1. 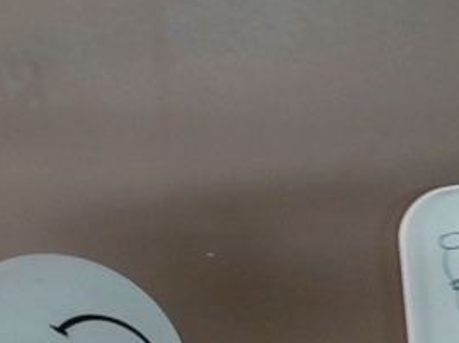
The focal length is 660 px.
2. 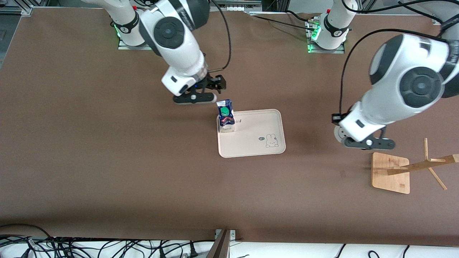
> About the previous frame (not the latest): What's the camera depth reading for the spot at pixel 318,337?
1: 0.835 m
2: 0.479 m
2: 0.479 m
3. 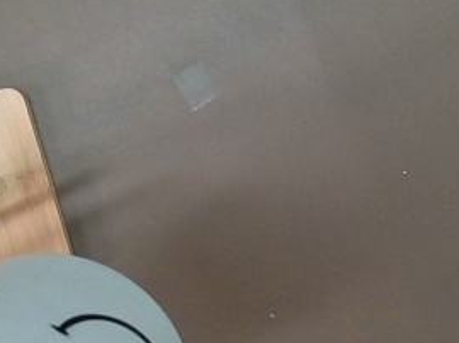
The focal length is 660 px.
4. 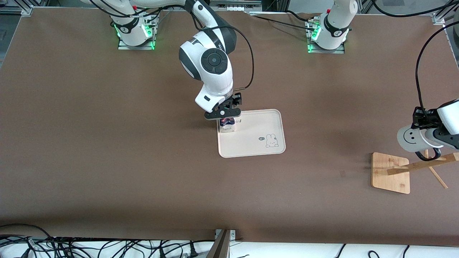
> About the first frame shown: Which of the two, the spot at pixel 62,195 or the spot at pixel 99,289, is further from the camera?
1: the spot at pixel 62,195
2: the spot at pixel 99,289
1: the spot at pixel 62,195
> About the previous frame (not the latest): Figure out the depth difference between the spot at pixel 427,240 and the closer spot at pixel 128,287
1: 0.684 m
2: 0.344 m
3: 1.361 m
2: 0.344 m
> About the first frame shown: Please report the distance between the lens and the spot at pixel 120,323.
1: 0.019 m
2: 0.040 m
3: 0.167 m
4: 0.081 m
3: 0.167 m
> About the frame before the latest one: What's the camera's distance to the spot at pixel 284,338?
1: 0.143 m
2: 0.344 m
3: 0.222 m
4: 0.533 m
4: 0.533 m
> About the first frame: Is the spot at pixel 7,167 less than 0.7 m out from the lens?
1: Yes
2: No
1: Yes
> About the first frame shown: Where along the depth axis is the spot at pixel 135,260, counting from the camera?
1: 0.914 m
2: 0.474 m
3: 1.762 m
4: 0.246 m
2: 0.474 m
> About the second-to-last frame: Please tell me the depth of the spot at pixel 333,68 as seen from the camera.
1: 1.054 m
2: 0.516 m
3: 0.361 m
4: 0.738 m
2: 0.516 m
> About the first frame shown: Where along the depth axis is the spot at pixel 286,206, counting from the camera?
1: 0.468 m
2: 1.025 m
1: 0.468 m
